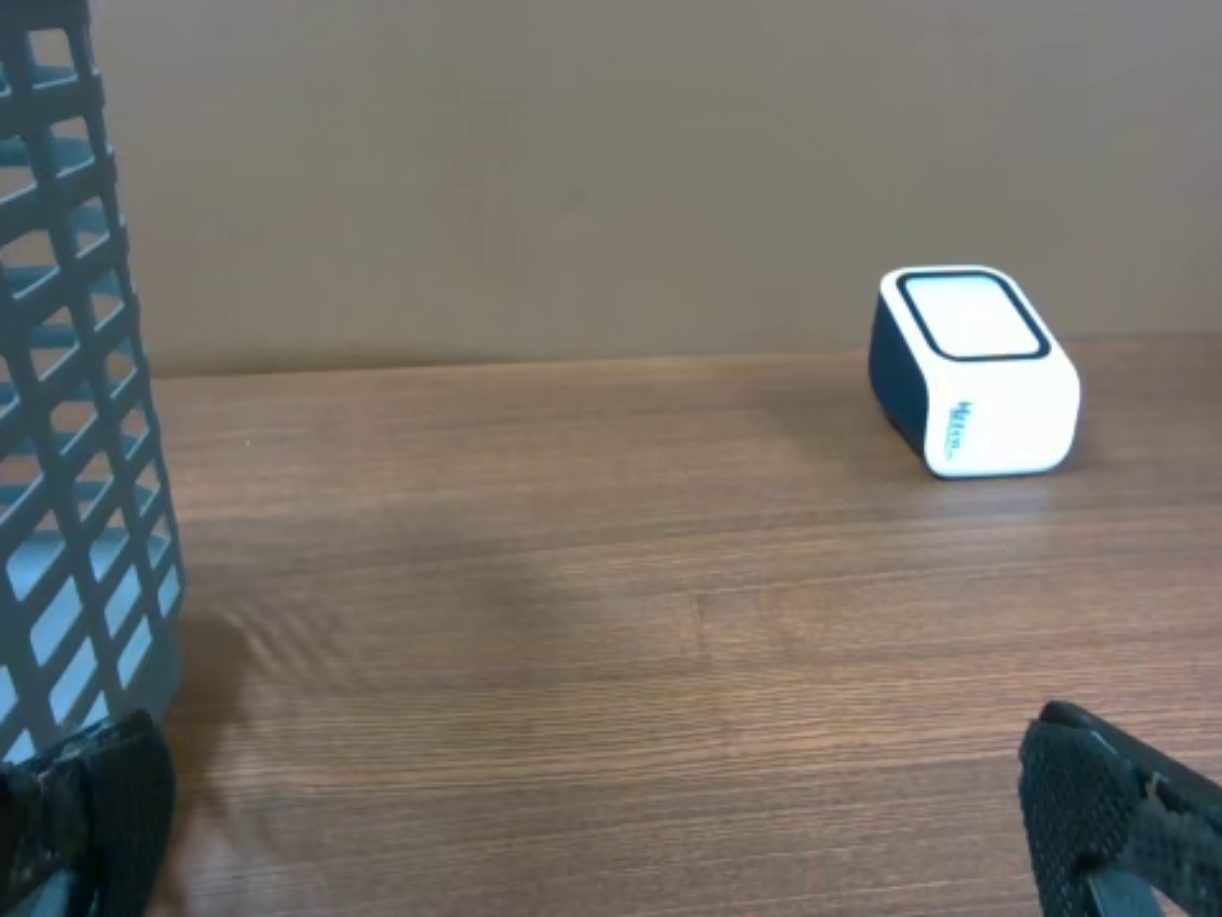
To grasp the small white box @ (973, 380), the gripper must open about 12 cm.
